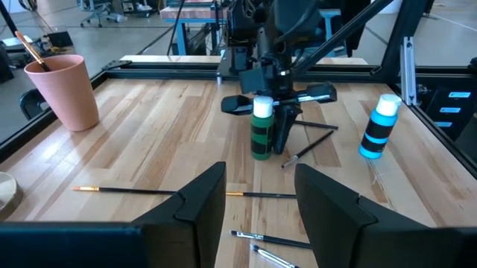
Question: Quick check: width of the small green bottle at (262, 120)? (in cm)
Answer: 3.2

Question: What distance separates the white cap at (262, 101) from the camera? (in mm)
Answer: 341

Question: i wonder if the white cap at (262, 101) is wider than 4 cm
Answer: Nope.

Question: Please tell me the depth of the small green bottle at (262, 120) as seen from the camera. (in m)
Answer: 0.346

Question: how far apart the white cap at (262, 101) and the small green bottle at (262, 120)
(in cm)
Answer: 2.6

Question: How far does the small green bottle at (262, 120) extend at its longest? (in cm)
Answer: 9.9

